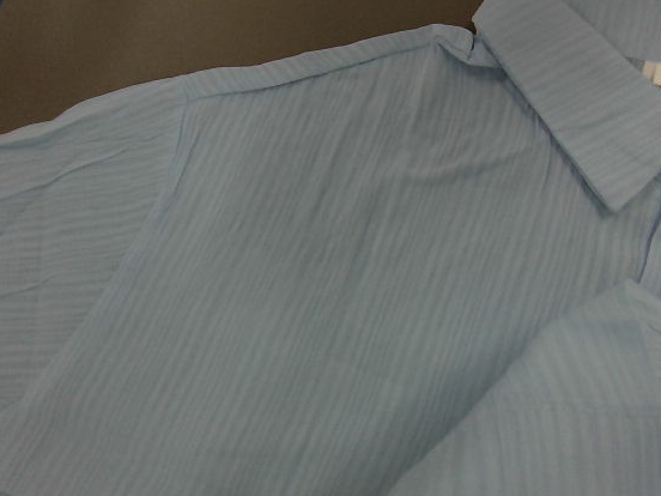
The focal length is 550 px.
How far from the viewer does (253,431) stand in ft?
0.836

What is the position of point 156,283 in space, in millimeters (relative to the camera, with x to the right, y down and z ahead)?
(-88, 18, 283)

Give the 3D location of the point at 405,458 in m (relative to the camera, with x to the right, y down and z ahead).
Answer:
(0.033, 0.092, 0.240)

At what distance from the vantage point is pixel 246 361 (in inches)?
10.41

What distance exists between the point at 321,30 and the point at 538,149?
0.133 meters

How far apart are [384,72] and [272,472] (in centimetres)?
20.3

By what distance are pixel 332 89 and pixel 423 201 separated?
0.079 m

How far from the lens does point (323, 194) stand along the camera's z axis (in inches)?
10.92

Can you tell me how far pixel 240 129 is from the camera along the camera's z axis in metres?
0.295

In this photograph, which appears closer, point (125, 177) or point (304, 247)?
point (304, 247)

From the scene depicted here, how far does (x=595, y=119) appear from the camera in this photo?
0.851ft

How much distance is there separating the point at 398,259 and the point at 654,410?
12.1 centimetres

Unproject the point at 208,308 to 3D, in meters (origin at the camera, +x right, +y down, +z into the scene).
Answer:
(-0.060, 0.030, 0.274)

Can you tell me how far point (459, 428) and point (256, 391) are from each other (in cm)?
9.9

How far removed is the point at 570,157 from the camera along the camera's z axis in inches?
10.13

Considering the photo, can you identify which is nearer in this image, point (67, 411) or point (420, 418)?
point (420, 418)

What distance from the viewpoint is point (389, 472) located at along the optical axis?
0.240 m

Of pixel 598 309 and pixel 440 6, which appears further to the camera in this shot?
pixel 440 6

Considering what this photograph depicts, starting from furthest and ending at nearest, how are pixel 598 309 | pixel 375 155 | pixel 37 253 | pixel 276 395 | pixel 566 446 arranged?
pixel 37 253, pixel 375 155, pixel 276 395, pixel 598 309, pixel 566 446

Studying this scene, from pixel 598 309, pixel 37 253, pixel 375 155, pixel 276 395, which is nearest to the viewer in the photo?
pixel 598 309

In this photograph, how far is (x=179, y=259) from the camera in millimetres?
284

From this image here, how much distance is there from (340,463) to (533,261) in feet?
0.412

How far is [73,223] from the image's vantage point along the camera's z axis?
300 millimetres
